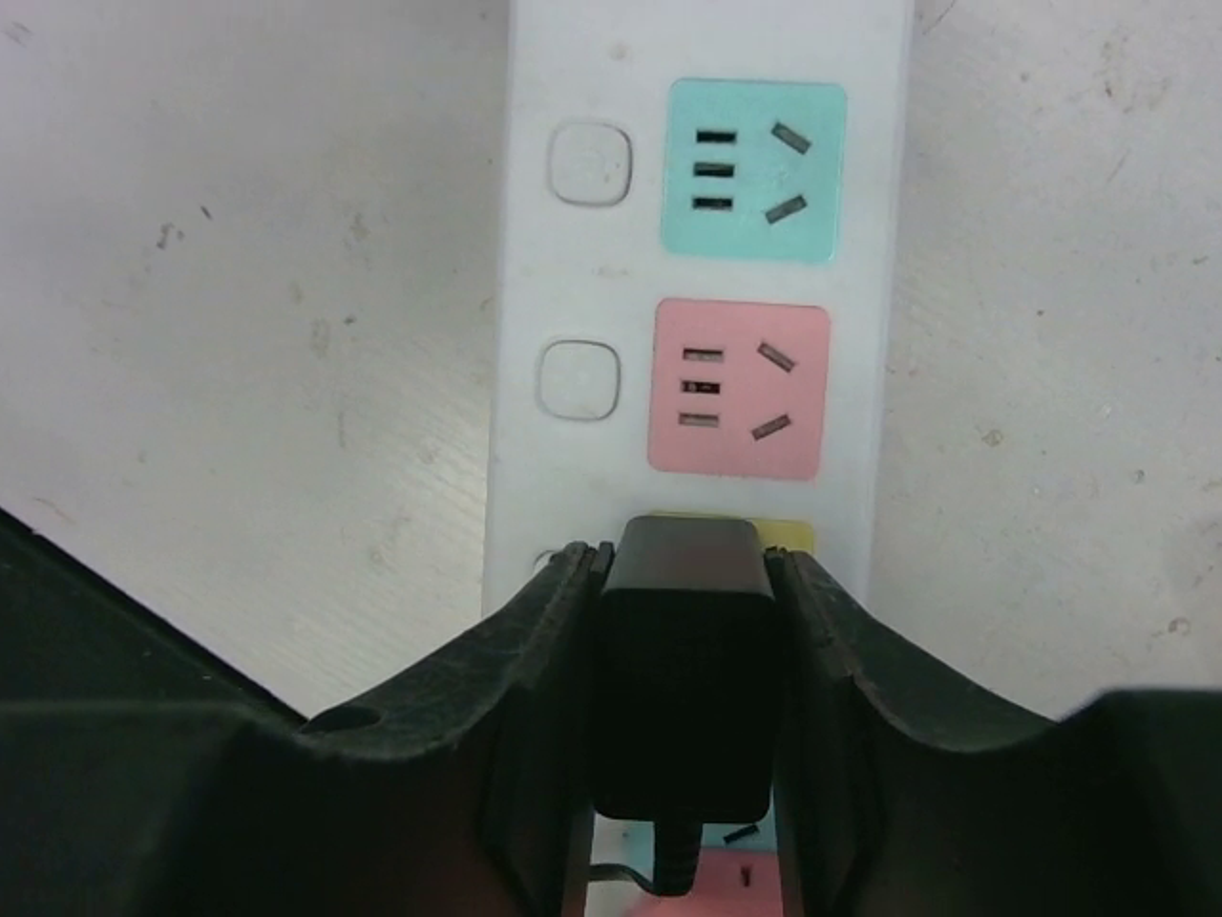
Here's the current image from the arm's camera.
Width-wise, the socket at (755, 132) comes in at 0.03 metres.
